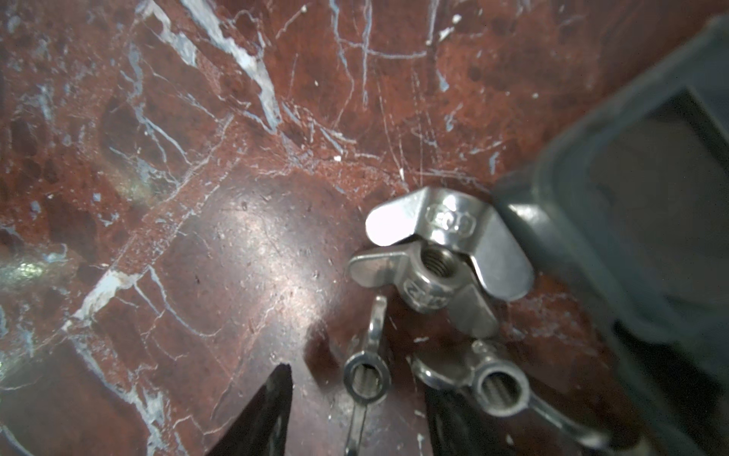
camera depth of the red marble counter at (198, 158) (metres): 0.111
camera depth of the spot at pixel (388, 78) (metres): 0.096
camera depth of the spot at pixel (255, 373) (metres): 0.113
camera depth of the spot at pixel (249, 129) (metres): 0.107
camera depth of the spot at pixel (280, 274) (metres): 0.108
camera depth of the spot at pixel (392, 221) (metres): 0.093
